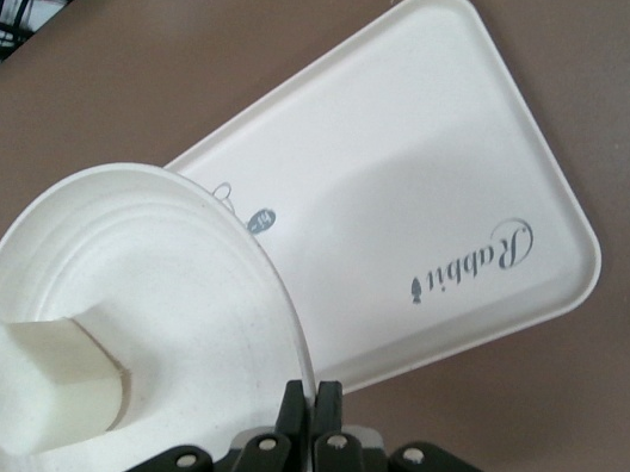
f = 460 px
- I want the one farther from the camera, the surface at (x=455, y=47) or the surface at (x=23, y=60). Format: JSON
- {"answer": "surface at (x=23, y=60)"}
- What's the length of the vector from the surface at (x=433, y=50) to the surface at (x=544, y=311), in centimeters? No need to be exact. Format: JSON
- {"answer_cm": 18}
- How much further away from here is the surface at (x=629, y=458) than the surface at (x=124, y=376), in centimeters? No need to be exact. Format: JSON
- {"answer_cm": 4}
- depth of the surface at (x=482, y=409)
I need it in centimeters. No need to be exact. Format: JSON
- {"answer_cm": 29}
- The surface at (x=433, y=50) is how far from the camera, in centimeters? No need to be exact. Format: JSON
- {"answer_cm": 30}
- How much distance lies between the surface at (x=23, y=60) and the surface at (x=455, y=47), point to point, in centimeters? No need to be exact. Format: JSON
- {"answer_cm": 45}
- depth from camera for the surface at (x=544, y=311)
I need it in centimeters. No need to be exact. Format: JSON
- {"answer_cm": 26}
- Not the pixel distance, the real one: how far is the surface at (x=482, y=409) from the surface at (x=629, y=458), in centimeters? No need to be exact. Format: JSON
- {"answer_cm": 8}
